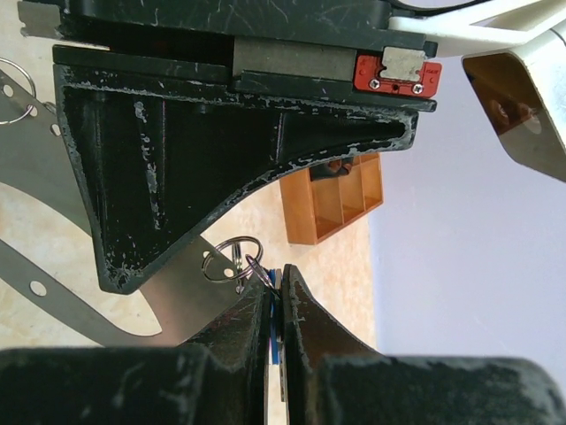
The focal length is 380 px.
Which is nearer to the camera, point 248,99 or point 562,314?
point 248,99

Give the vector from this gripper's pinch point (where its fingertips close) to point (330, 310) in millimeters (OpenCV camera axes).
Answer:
(87, 154, 537)

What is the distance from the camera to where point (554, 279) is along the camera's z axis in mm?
651

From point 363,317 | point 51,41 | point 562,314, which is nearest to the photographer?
point 51,41

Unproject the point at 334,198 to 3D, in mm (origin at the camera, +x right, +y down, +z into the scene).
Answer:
(82, -22, 606)

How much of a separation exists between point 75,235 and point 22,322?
0.076 meters

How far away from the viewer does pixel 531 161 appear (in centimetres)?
12.2

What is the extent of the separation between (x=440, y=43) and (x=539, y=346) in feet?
2.604

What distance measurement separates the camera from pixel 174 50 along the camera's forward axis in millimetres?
102

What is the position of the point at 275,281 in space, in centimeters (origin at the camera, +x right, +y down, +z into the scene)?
(-0.2, 2.2, 12.0)

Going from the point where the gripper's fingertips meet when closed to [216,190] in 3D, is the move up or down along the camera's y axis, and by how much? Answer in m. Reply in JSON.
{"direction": "up", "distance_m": 0.028}

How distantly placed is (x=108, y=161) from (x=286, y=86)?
0.066m

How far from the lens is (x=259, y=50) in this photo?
8.9cm

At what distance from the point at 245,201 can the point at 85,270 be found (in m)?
0.217

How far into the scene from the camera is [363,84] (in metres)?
0.090

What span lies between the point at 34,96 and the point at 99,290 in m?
0.169

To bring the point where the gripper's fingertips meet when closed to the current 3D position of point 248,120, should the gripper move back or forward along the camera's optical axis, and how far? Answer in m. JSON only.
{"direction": "back", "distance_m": 0.037}

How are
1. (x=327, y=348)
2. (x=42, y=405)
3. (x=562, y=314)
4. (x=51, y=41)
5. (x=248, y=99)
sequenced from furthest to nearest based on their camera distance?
(x=562, y=314) > (x=51, y=41) > (x=248, y=99) > (x=327, y=348) > (x=42, y=405)

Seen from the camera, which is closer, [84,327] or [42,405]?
[42,405]

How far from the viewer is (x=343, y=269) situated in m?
0.725

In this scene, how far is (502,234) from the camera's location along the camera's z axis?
683 mm

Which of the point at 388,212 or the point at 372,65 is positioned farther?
the point at 388,212

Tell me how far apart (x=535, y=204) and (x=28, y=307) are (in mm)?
724

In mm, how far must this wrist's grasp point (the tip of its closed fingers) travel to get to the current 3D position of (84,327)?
262

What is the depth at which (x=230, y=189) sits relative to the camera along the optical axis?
12.2cm

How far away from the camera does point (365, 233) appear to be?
2.630ft

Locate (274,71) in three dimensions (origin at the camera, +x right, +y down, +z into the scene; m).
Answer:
(-0.002, -0.033, 0.091)
